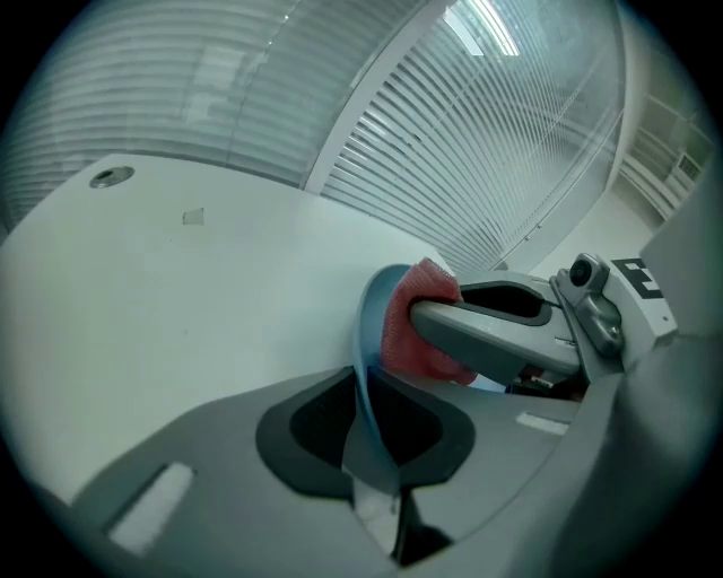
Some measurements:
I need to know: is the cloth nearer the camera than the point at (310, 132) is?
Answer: yes
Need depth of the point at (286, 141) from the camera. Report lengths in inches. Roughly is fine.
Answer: 9
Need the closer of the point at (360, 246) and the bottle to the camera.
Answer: no bottle in view
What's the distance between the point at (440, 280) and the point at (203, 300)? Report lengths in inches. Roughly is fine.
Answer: 6
